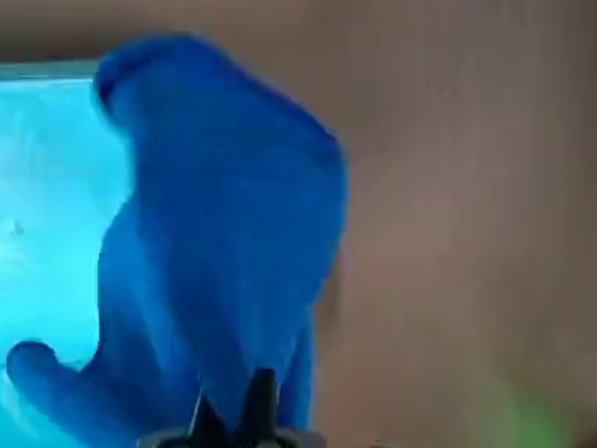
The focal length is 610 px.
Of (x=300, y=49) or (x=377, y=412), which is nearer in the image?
(x=300, y=49)

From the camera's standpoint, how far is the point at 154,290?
15.6 cm

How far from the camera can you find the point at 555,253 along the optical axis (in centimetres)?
45.7

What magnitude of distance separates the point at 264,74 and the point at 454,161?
14.3 cm

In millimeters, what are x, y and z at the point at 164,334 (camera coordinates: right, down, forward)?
(-34, 28, 157)

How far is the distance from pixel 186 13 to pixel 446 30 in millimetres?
163

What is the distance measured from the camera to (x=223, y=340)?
0.148 metres

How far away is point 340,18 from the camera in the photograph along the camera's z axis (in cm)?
36.8

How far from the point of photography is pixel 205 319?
149 mm

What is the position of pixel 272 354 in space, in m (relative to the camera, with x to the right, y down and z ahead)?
(-0.007, 0.032, 0.152)

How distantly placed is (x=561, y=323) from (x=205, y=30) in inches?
13.72

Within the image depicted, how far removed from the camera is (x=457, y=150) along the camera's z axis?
414 millimetres

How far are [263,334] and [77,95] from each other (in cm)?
27.0

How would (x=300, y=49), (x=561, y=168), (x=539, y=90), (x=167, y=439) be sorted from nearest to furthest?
(x=167, y=439) → (x=300, y=49) → (x=539, y=90) → (x=561, y=168)

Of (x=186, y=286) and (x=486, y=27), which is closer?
(x=186, y=286)

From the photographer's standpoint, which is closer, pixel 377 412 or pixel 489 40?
pixel 489 40

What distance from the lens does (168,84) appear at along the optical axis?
0.613 feet

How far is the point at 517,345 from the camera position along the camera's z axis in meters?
0.490

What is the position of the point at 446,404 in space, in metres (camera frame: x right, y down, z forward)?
(0.120, 0.146, 0.509)

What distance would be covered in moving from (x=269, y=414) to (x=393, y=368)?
37.3 centimetres

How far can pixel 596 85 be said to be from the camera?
404 millimetres

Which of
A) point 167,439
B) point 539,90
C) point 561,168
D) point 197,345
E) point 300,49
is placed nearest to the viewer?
point 167,439

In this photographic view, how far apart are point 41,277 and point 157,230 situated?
0.294 m
